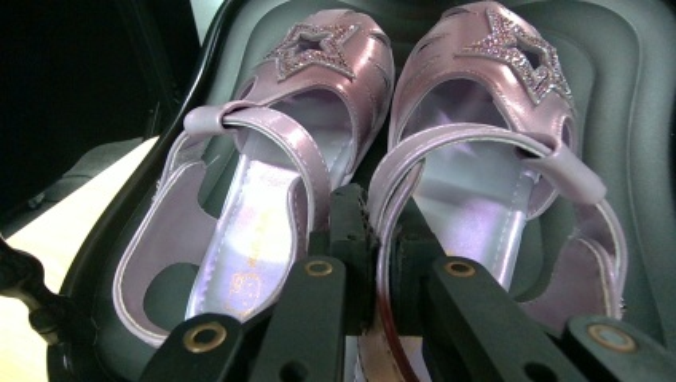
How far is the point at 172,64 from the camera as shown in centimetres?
163.8

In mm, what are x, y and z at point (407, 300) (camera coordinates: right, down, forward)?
(16, 26, 81)

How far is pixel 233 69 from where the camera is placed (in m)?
0.224

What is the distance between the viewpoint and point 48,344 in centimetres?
14.8

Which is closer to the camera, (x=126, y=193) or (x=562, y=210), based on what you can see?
(x=562, y=210)

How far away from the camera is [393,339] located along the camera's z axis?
81mm

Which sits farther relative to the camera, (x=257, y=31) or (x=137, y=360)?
(x=257, y=31)

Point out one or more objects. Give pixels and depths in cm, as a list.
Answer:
- dark tray [630, 120]: 15.2 cm

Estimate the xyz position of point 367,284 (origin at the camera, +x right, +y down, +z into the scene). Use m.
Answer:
(0.007, 0.022, 0.083)

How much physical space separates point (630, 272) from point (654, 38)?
0.382 feet

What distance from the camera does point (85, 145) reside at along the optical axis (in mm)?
1438

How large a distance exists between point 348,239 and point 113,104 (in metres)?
1.755

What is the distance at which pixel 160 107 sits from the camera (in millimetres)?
1642

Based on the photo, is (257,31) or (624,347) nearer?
(624,347)

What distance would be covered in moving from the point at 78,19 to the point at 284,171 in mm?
1602

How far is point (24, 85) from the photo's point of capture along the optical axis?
1.192 m

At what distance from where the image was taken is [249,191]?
0.158m

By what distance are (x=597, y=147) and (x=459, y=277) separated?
12.8 centimetres
